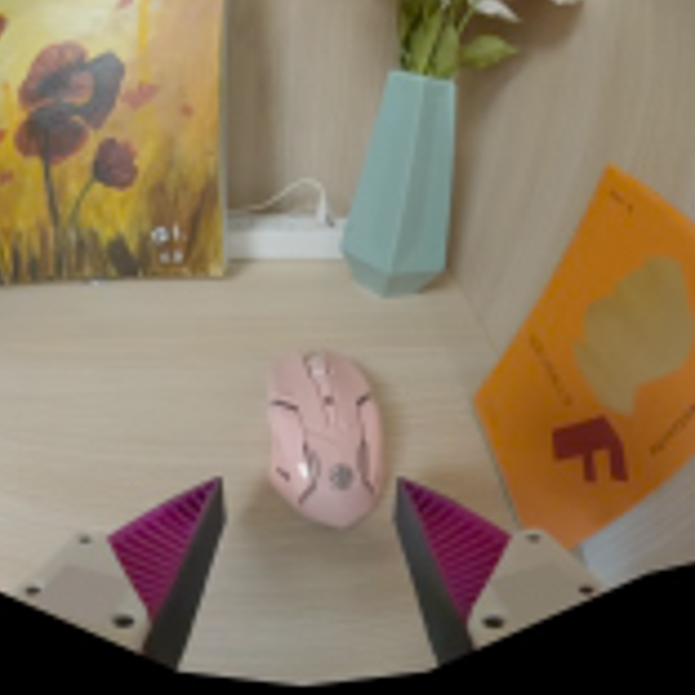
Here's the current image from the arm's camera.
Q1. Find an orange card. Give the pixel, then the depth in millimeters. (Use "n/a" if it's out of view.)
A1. (621, 354), 152 millimeters

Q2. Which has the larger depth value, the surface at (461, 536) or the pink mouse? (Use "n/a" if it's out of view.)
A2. The pink mouse.

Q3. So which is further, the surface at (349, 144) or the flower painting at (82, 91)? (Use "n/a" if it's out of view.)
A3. The surface at (349, 144).

